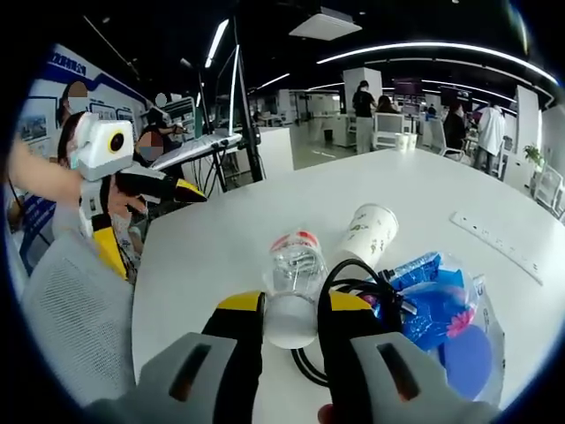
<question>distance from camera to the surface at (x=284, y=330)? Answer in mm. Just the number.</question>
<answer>87</answer>
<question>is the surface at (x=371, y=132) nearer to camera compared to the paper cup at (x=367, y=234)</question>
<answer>no</answer>
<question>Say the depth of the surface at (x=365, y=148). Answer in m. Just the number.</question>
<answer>2.969</answer>
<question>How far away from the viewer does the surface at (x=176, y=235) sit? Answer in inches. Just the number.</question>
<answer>13.4</answer>
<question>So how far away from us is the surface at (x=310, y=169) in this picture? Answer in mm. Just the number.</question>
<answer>584</answer>
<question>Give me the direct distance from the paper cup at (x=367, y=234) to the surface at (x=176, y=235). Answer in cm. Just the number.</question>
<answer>36.4</answer>
